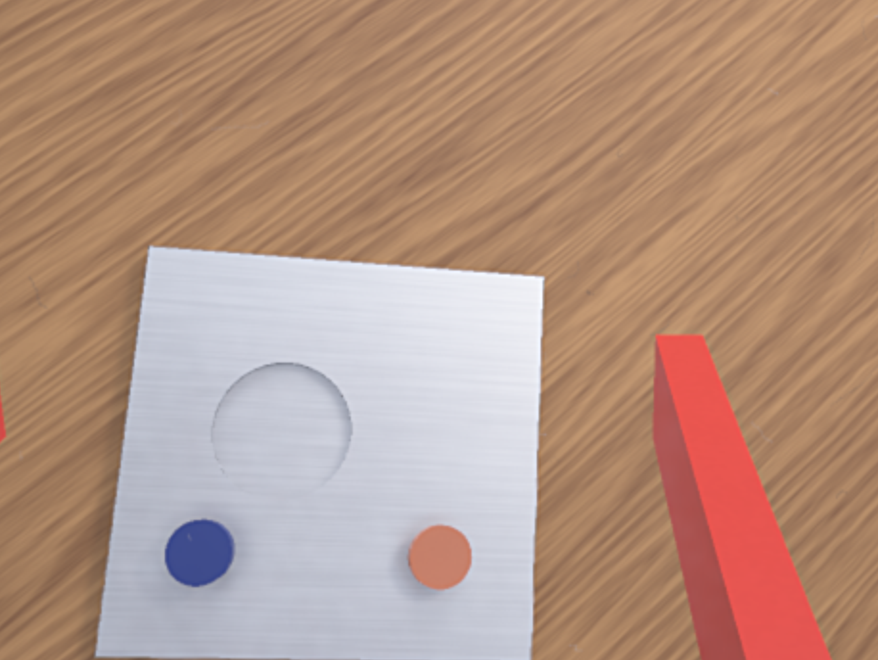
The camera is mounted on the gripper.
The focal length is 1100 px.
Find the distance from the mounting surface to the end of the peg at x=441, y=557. ~0.8 cm
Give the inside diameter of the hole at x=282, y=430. ~3.8 cm
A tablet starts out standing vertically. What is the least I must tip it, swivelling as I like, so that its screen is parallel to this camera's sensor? ~79°
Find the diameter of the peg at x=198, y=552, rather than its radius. ~1.7 cm
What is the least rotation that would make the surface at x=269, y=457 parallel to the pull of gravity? ~90°
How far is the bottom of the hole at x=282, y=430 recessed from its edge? ~0.4 cm
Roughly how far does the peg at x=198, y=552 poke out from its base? ~1.4 cm
